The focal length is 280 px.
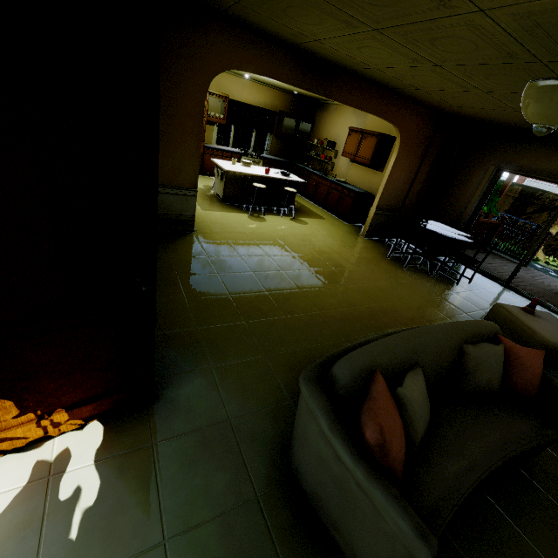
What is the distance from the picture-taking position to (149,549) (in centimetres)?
133

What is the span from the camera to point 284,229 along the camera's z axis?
585 centimetres

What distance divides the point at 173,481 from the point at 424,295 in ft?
14.2

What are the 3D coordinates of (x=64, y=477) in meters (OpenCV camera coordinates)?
(-1.14, 1.06, 1.49)

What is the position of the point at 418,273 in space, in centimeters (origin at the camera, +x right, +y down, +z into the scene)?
(272, -11, 543)

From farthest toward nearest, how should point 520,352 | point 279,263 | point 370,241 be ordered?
point 370,241, point 279,263, point 520,352

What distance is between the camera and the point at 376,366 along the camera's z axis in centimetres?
151

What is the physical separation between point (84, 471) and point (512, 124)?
24.3 feet

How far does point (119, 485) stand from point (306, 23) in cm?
412

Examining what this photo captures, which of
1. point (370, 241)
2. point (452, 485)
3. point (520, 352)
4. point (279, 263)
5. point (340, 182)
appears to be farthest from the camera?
point (340, 182)

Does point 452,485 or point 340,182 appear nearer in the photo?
point 452,485

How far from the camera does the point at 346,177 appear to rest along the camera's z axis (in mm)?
8188

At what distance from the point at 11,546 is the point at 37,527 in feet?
0.30

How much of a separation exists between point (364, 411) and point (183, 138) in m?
4.08

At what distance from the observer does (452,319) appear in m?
4.08

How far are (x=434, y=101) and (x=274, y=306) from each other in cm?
465

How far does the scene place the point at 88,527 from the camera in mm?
1349

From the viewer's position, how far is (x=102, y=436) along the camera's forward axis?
5.59 feet

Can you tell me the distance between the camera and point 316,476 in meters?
1.48

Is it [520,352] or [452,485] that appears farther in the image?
[520,352]

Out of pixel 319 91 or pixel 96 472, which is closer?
pixel 96 472

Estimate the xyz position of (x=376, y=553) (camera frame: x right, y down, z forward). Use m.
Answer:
(0.42, 1.20, 1.22)

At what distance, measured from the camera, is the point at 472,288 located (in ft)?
17.7
